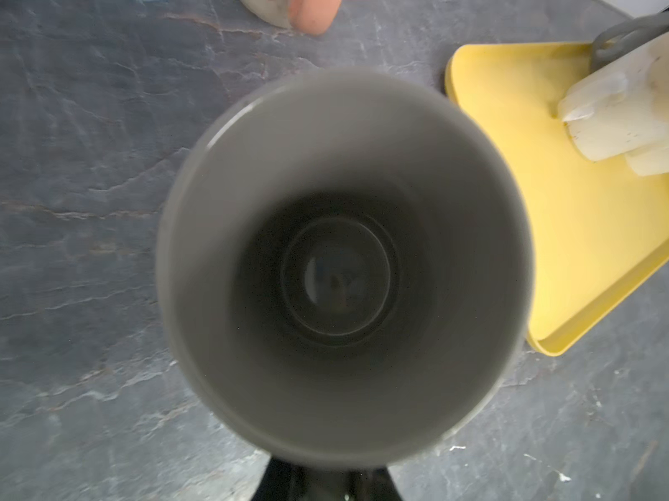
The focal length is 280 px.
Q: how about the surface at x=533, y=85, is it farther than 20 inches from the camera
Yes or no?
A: No
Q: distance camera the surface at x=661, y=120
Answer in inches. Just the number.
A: 10.8
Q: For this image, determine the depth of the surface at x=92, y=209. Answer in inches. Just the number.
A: 5.4
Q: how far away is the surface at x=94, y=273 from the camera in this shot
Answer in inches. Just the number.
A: 5.3
